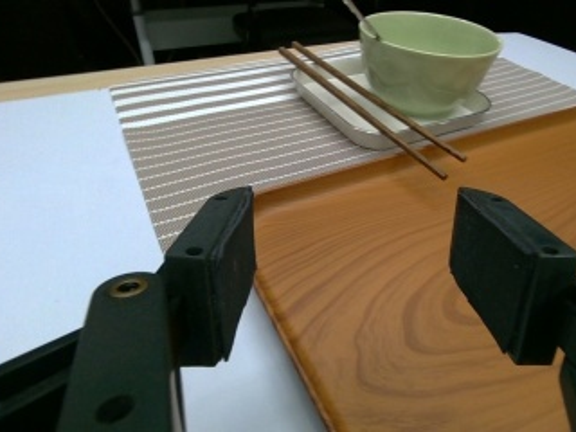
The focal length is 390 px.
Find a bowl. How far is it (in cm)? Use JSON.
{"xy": [431, 56], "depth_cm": 29.2}
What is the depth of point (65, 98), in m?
0.334
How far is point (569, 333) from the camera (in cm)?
7.5
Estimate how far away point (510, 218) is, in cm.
9.1
